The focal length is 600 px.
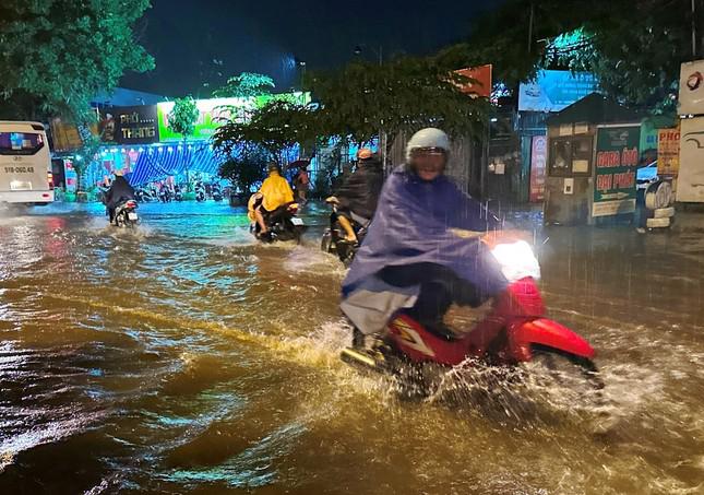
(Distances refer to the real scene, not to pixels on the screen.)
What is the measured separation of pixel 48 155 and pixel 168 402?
1801 centimetres

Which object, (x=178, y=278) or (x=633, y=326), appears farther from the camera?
(x=178, y=278)

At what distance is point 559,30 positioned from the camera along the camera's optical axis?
1352 cm

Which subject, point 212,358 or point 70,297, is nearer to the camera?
point 212,358

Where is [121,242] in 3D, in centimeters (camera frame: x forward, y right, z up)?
(1195, -460, 11)

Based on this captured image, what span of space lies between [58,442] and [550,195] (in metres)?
10.7

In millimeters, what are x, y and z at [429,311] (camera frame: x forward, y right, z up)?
(3826, 496, -412)

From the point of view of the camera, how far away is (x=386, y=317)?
3.64 meters

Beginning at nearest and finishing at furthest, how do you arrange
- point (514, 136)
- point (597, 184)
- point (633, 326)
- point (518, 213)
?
point (633, 326)
point (597, 184)
point (518, 213)
point (514, 136)

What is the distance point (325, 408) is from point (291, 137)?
1122 centimetres

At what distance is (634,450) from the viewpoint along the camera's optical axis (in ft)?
10.7

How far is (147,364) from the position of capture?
16.0ft

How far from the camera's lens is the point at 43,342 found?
5.48 m

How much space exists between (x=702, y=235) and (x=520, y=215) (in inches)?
188

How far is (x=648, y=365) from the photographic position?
4578mm

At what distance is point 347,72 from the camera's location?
1170cm

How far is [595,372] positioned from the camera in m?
3.78

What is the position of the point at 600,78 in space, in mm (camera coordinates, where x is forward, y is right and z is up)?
(18281, 7604, 5169)

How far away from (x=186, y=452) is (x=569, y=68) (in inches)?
773

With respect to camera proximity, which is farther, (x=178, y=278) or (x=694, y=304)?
(x=178, y=278)

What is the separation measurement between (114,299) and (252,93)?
53.1 feet

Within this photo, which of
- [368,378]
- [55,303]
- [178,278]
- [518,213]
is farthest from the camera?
[518,213]

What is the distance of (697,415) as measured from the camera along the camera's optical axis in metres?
3.69
